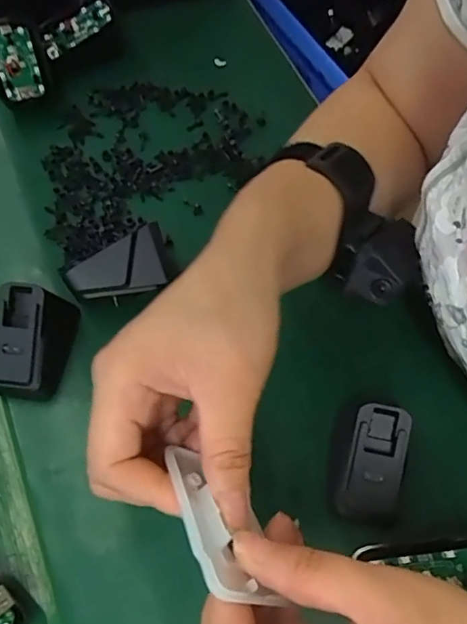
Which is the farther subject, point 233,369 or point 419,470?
point 419,470

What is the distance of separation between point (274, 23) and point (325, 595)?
53.3cm

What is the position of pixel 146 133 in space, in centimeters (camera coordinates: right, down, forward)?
(-6.8, -13.6, 44.4)

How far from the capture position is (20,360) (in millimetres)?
317

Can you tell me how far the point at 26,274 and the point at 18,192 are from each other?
7.1cm

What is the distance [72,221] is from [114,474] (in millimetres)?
247

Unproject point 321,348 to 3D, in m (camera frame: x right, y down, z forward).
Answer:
(0.054, 0.024, 0.328)

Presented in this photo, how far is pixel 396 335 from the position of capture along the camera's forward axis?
32.6cm

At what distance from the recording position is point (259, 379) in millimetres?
213

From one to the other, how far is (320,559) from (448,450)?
0.16 metres

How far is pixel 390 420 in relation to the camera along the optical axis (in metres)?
0.30

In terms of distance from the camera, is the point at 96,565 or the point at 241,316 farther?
the point at 96,565

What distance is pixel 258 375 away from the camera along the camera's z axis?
0.21 m

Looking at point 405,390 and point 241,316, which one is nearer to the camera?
point 241,316

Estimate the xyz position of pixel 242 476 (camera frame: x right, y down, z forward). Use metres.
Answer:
(0.004, 0.065, 0.202)

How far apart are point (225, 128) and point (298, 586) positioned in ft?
1.19

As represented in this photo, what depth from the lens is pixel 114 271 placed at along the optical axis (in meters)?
0.34

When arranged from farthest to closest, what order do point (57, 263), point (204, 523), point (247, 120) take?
point (247, 120) > point (57, 263) > point (204, 523)

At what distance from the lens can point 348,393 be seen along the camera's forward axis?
0.33m

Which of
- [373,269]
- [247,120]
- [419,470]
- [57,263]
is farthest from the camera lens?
[247,120]

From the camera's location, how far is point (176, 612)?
0.903 feet

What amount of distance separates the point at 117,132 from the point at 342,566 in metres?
0.38

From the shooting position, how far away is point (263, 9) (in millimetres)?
549
